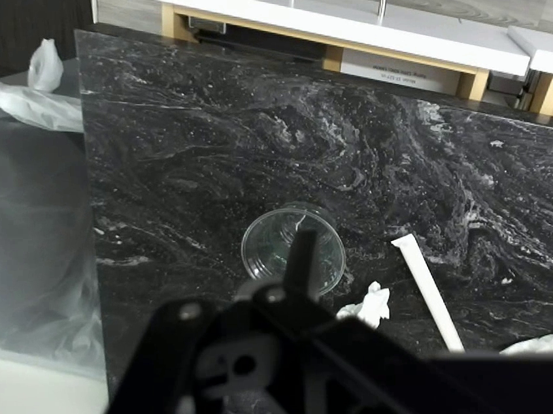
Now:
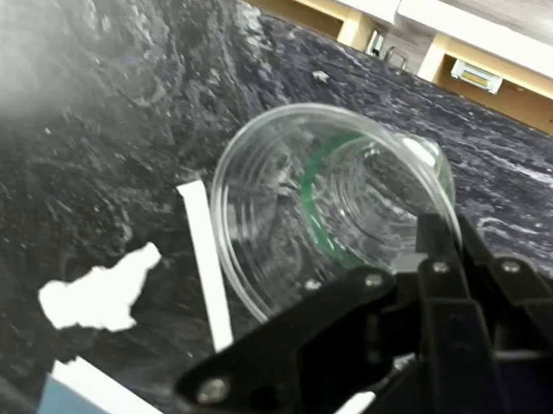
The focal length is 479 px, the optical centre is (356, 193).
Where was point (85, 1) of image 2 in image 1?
[276, 121]
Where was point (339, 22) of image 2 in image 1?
[474, 77]
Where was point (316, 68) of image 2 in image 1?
[492, 139]
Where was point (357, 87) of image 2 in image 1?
[527, 147]
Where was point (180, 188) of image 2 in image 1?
[393, 241]
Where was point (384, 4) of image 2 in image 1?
[517, 64]
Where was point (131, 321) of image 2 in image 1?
hidden
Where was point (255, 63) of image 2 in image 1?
[440, 143]
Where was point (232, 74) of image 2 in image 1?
[421, 154]
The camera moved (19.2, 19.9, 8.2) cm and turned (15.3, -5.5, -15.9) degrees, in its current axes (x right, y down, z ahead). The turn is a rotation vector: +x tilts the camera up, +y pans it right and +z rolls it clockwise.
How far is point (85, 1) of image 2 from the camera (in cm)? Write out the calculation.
Match in image 1: (276, 121)
Lens distortion: small
Without the rotation = (276, 121) rotated by (-15.3, 5.5, 15.9) degrees = (328, 236)
Parallax in x = 328 - 85 = 243 px
Pixels from centre = 328 - 356 = -28 px
Depth = (focal length * move right - pixels from centre * move ahead) / parallax = (479 * 19.2 - (-28) * 8.2) / 243 = (9196.8 - (-229.6)) / 243 = 9426.4 / 243 = 38.8 cm
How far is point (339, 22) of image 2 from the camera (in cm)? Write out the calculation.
Match in image 1: (474, 77)
Lens distortion: small
Without the rotation = (474, 77) rotated by (-15.3, 5.5, 15.9) degrees = (531, 247)
Parallax in y = 247 - 22 = 225 px
Pixels from centre = 247 - 193 = 54 px
Depth = (focal length * move down - pixels from centre * move ahead) / parallax = (479 * 19.9 - 54 * 8.2) / 225 = (9532.1 - 442.8) / 225 = 9089.3 / 225 = 40.4 cm
